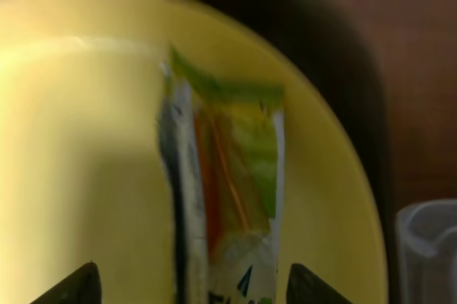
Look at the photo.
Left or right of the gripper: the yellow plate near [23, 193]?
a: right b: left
b: left

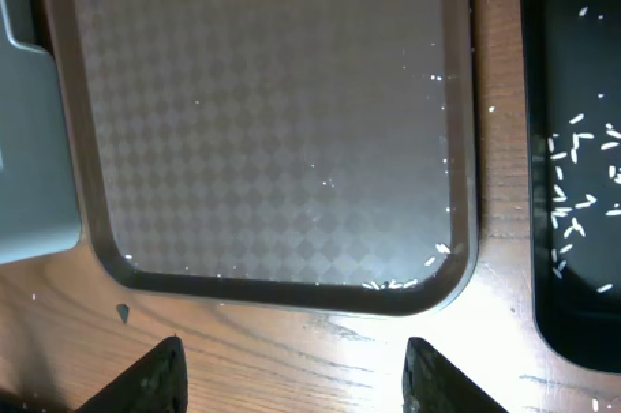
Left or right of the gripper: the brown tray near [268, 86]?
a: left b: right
a: left

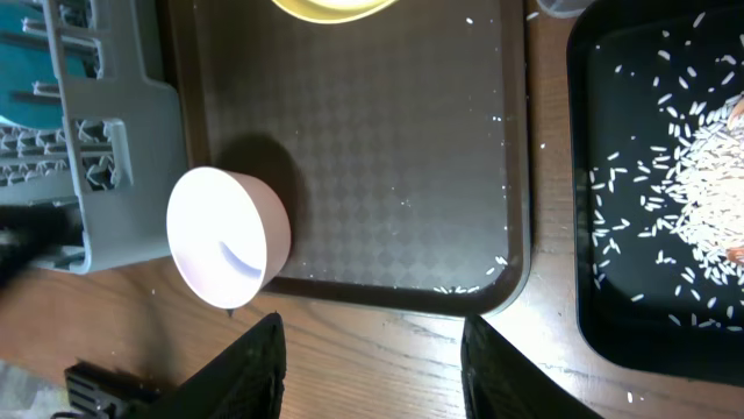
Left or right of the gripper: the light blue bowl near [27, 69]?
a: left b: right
a: left

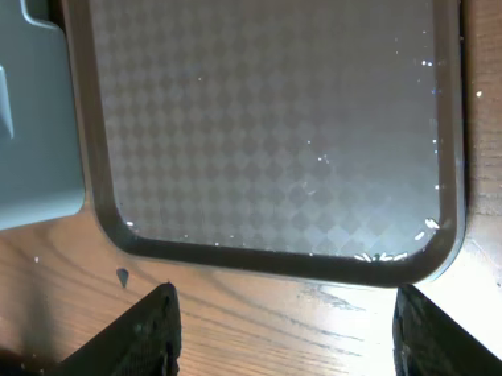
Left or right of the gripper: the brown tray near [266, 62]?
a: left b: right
a: left

